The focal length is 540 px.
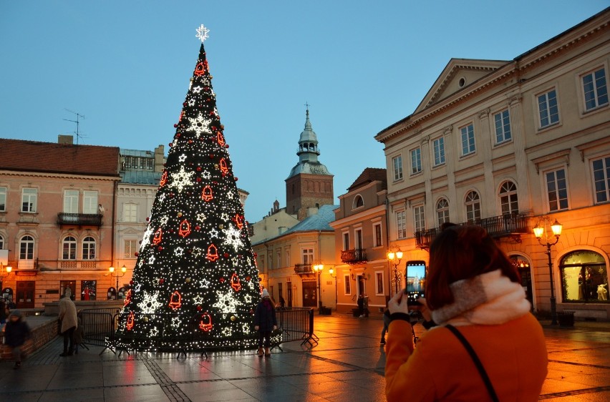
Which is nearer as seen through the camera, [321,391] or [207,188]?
[321,391]

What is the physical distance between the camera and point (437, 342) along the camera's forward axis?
2.20 meters

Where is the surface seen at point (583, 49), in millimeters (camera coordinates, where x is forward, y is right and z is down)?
(23156, 11961, -6495)

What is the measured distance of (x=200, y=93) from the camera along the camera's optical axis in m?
17.9

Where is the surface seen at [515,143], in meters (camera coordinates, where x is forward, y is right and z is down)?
(26.58, 10.34, -2.84)

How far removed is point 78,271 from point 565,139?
121ft

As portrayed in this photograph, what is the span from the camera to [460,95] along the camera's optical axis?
3011 centimetres

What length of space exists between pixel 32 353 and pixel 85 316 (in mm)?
5772

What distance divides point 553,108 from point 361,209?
18.1 meters

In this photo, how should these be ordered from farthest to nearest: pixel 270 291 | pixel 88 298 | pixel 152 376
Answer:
pixel 270 291 → pixel 88 298 → pixel 152 376

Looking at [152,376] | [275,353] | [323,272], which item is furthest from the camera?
[323,272]

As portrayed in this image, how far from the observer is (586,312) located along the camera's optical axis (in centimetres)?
2272

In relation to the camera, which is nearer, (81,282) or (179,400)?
(179,400)

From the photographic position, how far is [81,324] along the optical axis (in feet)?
56.9

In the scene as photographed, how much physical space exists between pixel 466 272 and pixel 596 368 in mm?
10927

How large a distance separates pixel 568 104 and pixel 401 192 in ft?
44.5

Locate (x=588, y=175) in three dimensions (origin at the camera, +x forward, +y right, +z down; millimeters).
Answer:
(22938, 12061, -1080)

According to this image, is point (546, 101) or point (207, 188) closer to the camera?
point (207, 188)

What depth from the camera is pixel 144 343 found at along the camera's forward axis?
52.3 feet

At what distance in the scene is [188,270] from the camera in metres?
16.2

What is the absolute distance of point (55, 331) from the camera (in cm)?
2339

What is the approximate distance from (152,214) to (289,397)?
1004cm

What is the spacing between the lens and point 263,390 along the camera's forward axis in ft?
32.2
